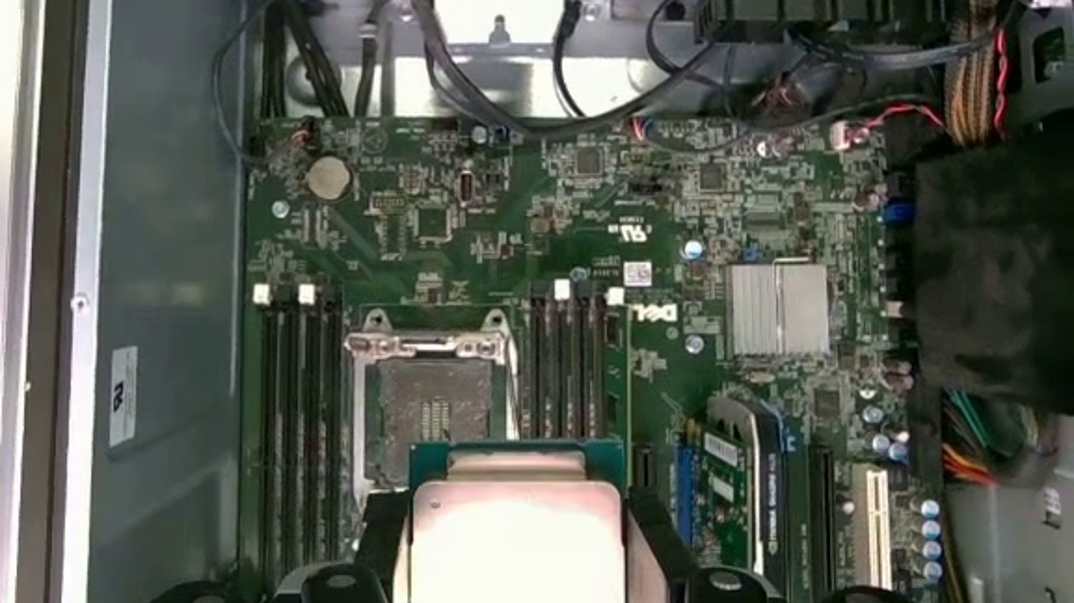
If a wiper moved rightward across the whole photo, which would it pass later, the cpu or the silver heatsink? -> The silver heatsink.
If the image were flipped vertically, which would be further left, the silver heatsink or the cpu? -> The cpu.
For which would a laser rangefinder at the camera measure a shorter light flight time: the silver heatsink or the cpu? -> The cpu.
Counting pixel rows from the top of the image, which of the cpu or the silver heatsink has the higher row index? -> The cpu.
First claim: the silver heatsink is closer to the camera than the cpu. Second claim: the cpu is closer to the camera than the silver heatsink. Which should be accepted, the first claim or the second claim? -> The second claim.
